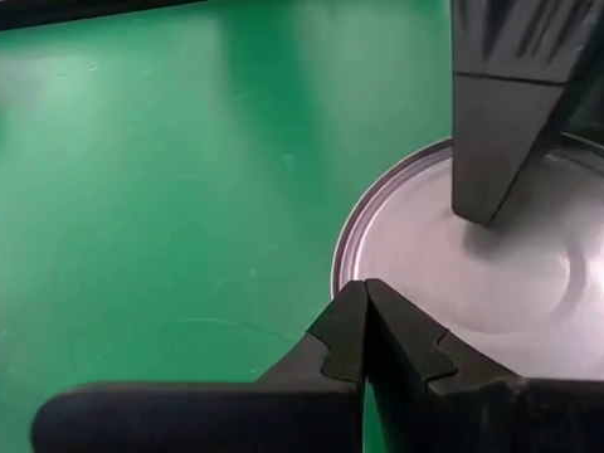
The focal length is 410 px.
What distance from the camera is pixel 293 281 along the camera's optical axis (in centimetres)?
12.2

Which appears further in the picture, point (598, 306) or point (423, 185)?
point (423, 185)

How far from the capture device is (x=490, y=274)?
106mm

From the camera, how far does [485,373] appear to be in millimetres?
58

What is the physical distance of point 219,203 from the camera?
14.3cm

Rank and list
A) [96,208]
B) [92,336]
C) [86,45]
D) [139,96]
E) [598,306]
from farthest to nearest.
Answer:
[86,45] > [139,96] > [96,208] > [92,336] > [598,306]

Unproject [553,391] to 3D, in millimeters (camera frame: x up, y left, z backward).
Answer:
(-14, -22, -33)

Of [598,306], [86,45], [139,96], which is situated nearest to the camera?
[598,306]

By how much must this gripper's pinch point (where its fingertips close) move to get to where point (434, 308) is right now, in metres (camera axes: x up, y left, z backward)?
(-0.002, -0.017, 0.003)

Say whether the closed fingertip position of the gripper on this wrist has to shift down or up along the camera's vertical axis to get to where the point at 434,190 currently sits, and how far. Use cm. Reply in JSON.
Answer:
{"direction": "up", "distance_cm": 3.1}

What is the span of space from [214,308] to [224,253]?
1.9 cm

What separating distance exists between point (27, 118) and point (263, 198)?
0.385 feet

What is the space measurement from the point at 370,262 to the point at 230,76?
0.113 m

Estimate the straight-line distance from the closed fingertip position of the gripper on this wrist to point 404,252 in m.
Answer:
0.018

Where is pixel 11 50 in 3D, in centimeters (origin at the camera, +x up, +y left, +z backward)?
(8.8, 14.6, -21.5)

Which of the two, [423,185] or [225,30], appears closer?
[423,185]

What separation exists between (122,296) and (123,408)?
100 mm

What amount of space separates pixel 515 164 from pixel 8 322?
0.485 ft

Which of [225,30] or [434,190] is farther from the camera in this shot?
[225,30]

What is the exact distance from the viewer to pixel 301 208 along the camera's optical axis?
0.137 meters

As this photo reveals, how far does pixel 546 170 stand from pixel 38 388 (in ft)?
0.506

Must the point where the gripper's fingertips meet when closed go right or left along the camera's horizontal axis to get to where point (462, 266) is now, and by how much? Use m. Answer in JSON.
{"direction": "right", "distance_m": 0.026}

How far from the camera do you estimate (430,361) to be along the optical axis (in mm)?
62

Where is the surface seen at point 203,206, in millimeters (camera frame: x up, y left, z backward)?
(7, 34, -143)

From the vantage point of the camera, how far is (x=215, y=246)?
0.438 ft

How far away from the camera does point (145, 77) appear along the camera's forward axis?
0.189 meters

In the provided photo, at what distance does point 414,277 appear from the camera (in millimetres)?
111
